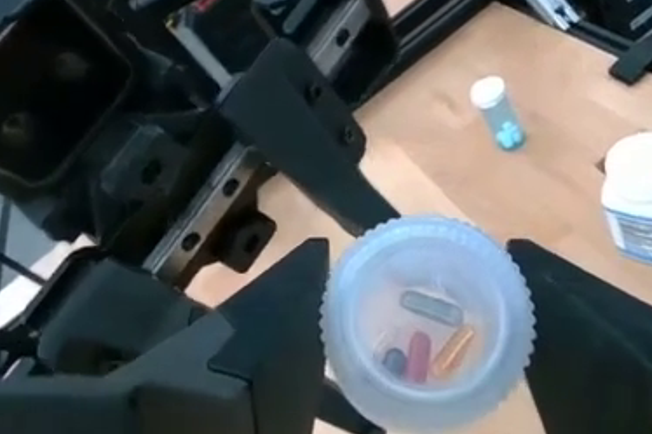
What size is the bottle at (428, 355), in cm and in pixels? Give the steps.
Real span ≈ 3.0 cm
Opposite edges: (428, 217), (428, 433)
Apparent span = 433 − 217 = 216 px
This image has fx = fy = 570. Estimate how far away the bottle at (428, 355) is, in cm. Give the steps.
Distance from the camera = focal length × real span ÷ apparent span = 570 × 3.0 ÷ 216 = 7.9 cm
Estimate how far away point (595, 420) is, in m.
0.073
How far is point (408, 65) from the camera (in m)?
0.604
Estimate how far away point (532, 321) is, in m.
0.089
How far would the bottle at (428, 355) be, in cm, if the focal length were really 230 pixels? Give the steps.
Distance from the camera = focal length × real span ÷ apparent span = 230 × 3.0 ÷ 216 = 3.2 cm
